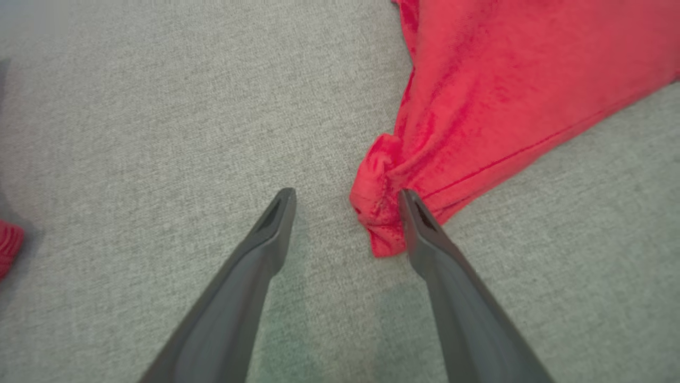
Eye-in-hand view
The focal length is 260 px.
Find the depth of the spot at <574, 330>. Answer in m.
0.088 metres, roughly.
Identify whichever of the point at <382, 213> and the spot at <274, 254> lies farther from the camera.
Looks like the point at <382, 213>.
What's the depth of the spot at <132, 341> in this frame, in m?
About 0.093 metres from the camera.
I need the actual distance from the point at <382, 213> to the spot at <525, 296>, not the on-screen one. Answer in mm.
59 millimetres
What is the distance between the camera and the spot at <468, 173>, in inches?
4.2 inches or so.
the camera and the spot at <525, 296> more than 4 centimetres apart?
yes
